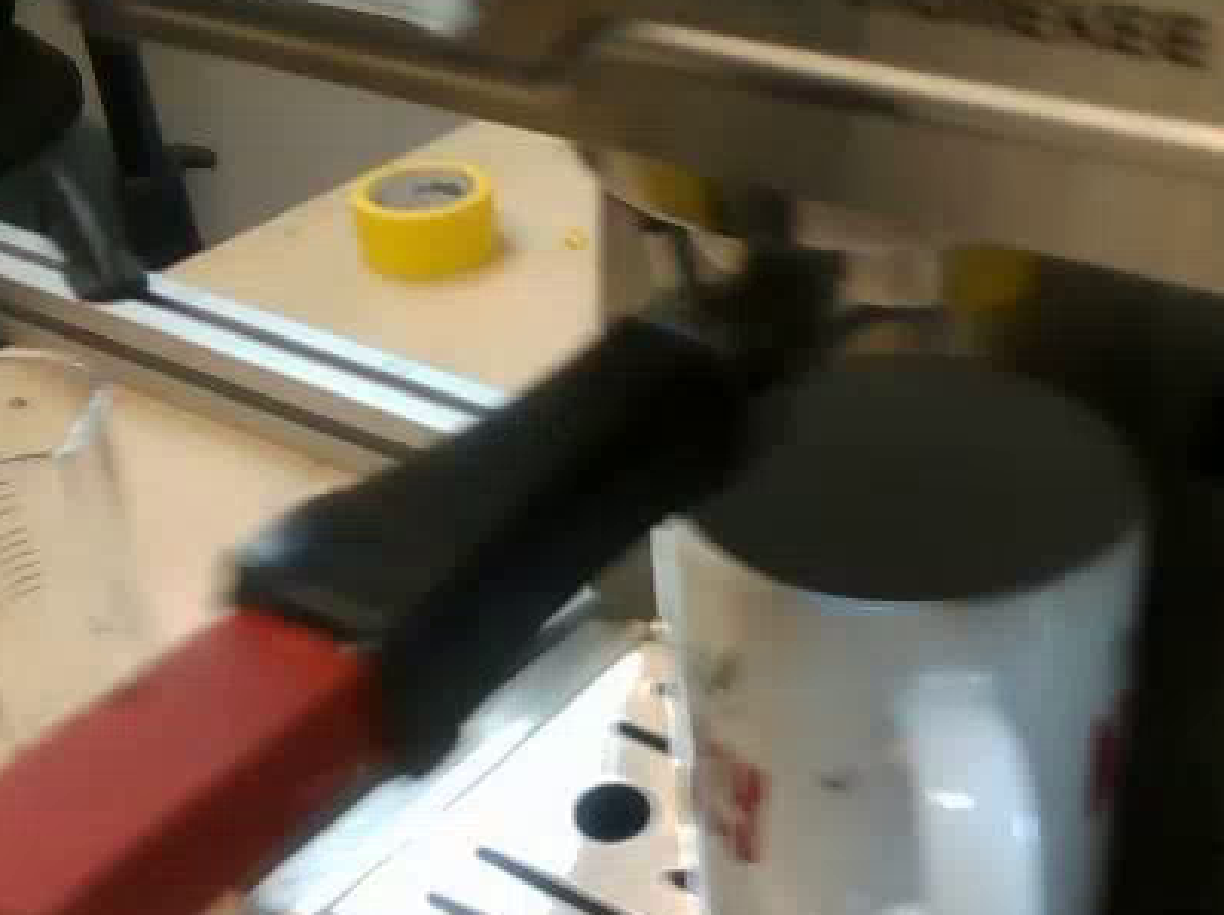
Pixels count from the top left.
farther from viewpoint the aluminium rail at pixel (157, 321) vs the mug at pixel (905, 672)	The aluminium rail
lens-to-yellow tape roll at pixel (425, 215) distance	28.3 inches
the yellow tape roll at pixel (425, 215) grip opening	2.3 inches
